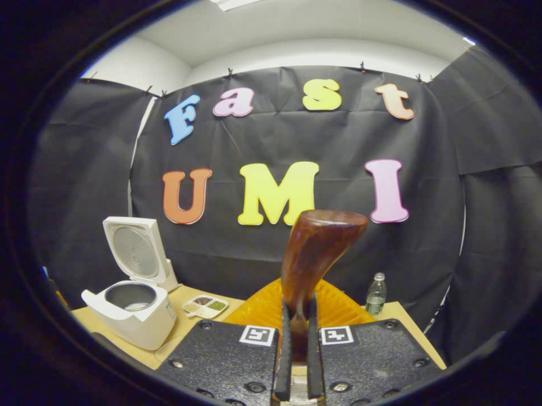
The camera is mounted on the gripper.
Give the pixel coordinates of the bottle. (375, 294)
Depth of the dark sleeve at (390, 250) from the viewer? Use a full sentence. The camera can't see the dark sleeve from here.
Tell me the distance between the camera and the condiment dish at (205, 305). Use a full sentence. The camera sees the condiment dish at (205, 305) at a depth of 58.5 centimeters.
